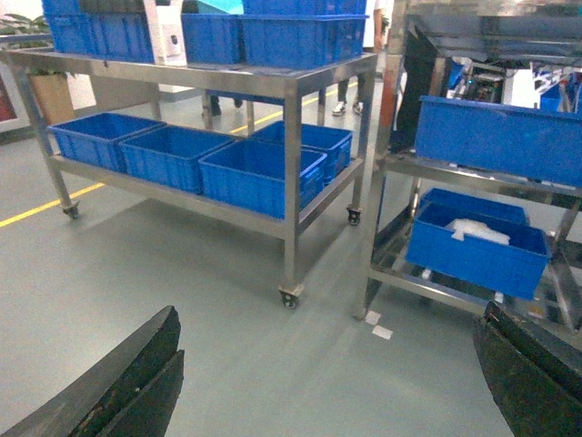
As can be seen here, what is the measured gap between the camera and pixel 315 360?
1.31 meters

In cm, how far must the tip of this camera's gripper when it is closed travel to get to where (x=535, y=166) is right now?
109.3

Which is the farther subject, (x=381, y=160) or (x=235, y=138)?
(x=235, y=138)

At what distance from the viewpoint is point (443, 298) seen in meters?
1.23

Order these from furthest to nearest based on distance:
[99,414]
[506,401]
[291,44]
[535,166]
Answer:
[291,44]
[535,166]
[506,401]
[99,414]

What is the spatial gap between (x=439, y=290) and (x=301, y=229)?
0.53 m

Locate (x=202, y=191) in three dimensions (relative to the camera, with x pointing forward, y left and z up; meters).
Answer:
(1.572, 0.417, 0.149)

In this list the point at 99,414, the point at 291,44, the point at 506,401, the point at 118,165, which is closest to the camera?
the point at 99,414

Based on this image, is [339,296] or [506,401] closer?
[506,401]

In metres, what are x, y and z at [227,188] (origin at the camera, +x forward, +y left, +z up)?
(1.455, 0.285, 0.149)

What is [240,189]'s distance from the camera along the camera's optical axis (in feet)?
4.67

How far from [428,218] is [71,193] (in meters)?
2.28

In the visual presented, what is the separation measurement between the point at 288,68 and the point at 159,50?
1.615 ft

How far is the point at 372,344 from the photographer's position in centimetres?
137.9

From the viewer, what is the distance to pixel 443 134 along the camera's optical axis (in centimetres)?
107.1

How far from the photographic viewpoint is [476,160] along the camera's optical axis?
104.8cm

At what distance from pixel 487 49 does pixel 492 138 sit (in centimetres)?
45.2

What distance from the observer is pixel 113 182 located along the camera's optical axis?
1746mm

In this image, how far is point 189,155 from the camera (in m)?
1.91

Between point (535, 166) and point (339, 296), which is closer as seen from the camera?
point (535, 166)

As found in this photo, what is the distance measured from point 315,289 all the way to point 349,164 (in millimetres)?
664

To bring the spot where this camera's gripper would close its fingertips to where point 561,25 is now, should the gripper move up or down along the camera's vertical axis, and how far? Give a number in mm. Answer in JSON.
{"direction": "up", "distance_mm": 486}

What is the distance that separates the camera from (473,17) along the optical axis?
88.3 cm

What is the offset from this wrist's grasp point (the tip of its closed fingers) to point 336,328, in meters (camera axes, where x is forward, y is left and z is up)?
(1.349, -0.134, -0.379)

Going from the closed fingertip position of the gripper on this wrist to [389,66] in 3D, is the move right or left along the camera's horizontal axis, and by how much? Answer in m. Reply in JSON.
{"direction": "right", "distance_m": 0.228}

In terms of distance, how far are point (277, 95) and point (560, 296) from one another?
126.2 centimetres

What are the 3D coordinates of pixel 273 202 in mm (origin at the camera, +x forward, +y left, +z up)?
(1373, 99, 89)
